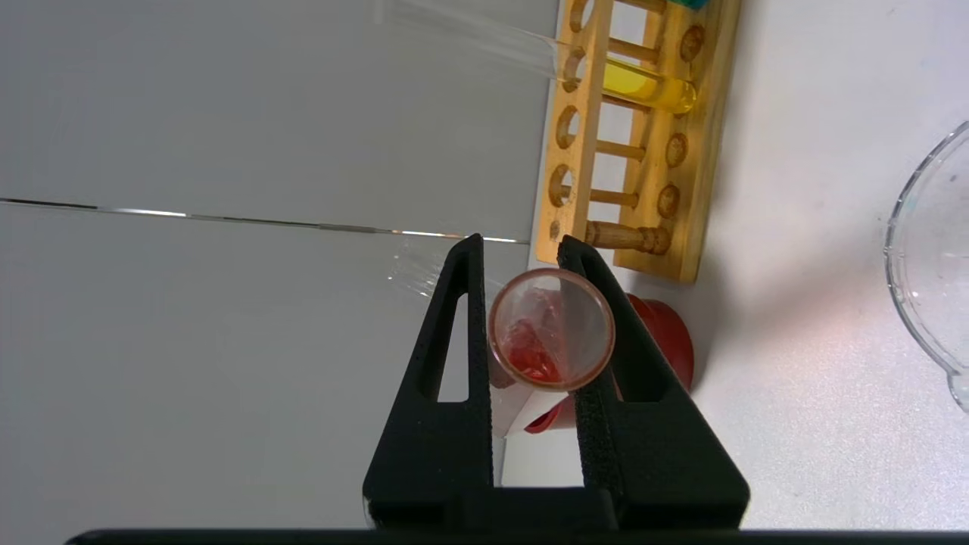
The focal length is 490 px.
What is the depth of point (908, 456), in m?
0.181
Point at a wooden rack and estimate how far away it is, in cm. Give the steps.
Position in the image: (684, 50)
Opposite edges: (553, 120), (719, 142)
Apparent size = √((719 - 553)² + (142 - 120)²) = 167 px
Actual size ≈ 9.3 cm
Distance = focal length · actual size / apparent size = 490 · 9.3 / 167 = 27.3 cm
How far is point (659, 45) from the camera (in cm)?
29.9
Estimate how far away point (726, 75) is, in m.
0.264
